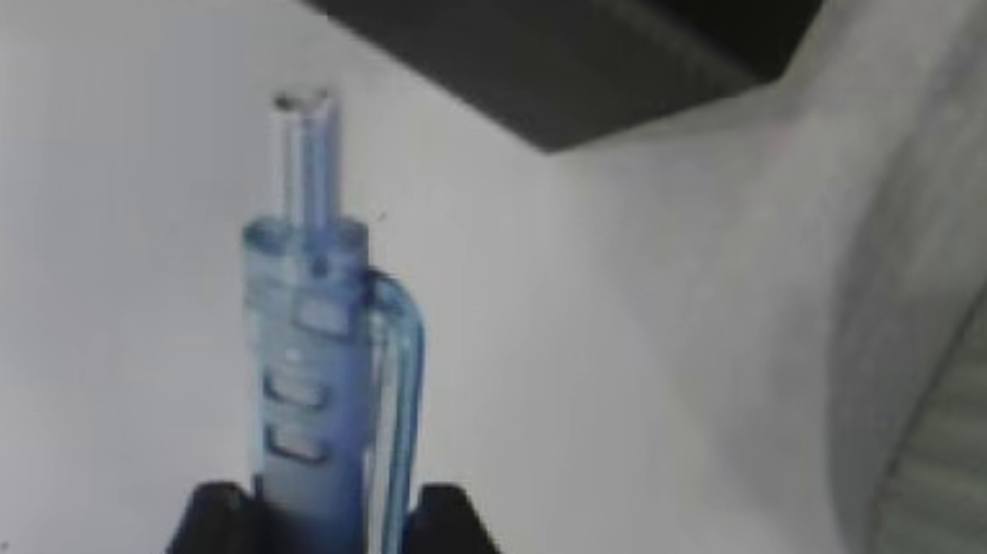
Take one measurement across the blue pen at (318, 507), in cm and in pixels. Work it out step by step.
Physical size ≈ 1.2 cm
Edge pixels: (265, 509), (404, 504)
Size in pixels = √((404 - 265)² + (509 - 504)²) = 139 px
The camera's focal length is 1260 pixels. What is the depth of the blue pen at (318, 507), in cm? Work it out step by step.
Distance from the camera = focal length · physical size / size in pixels = 1260 · 1.2 / 139 = 10.9 cm
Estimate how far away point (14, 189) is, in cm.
26.3
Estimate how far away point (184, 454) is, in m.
0.265
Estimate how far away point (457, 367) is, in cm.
27.1
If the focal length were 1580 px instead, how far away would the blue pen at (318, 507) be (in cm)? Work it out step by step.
Distance from the camera = focal length · physical size / size in pixels = 1580 · 1.2 / 139 = 13.6 cm
